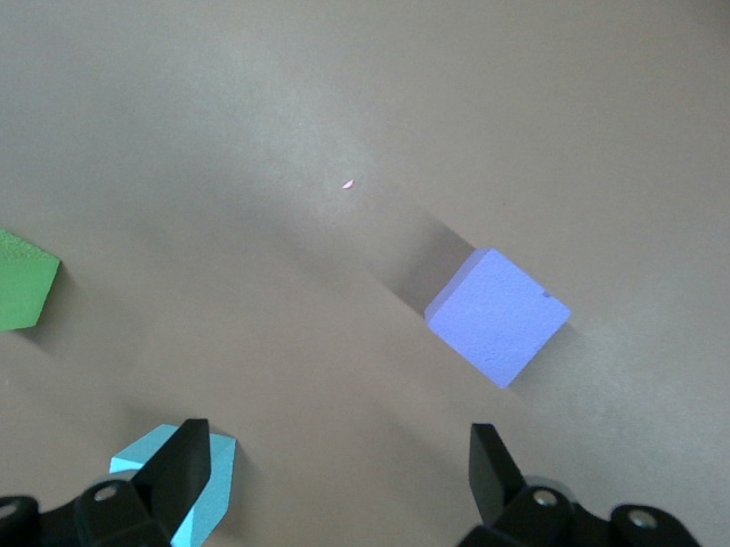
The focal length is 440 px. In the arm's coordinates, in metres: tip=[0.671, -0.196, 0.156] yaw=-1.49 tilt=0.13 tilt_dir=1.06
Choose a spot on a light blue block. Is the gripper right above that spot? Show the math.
Light blue block: at (493, 312)
Going straight down, the gripper lands at: (378, 358)
Error right in the image ≈ 0.072 m
Error up in the image ≈ 0.039 m
Image right, in the arm's axes = (cos(yaw), sin(yaw)) = (cos(-1.49), sin(-1.49)) = (0.081, -0.997)
Image up, in the arm's axes = (-sin(yaw), cos(yaw)) = (0.997, 0.081)
Move = error right × image right + error up × image up = 0.072 × (0.081, -0.997) + 0.039 × (0.997, 0.081) = (0.045, -0.069) m
Goal = tip + move = (0.671, -0.196) + (0.045, -0.069) = (0.716, -0.265) m
Distance to move = √(0.045² + (-0.069)²) = 0.082 m
Lined up (within 0.02 m)? 0.082 ≥ 0.02, so no
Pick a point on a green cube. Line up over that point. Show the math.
Green cube: at (29, 268)
Going straight down, the gripper lands at: (378, 358)
Error right in the image ≈ -0.259 m
Error up in the image ≈ 0.072 m
Image right, in the arm's axes = (cos(yaw), sin(yaw)) = (cos(-1.49), sin(-1.49)) = (0.081, -0.997)
Image up, in the arm's axes = (-sin(yaw), cos(yaw)) = (0.997, 0.081)
Move = error right × image right + error up × image up = -0.259 × (0.081, -0.997) + 0.072 × (0.997, 0.081) = (0.051, 0.264) m
Goal = tip + move = (0.671, -0.196) + (0.051, 0.264) = (0.722, 0.068) m
Distance to move = √(0.051² + 0.264²) = 0.269 m
Already lined up (within 0.02 m)? 0.269 ≥ 0.02, so no
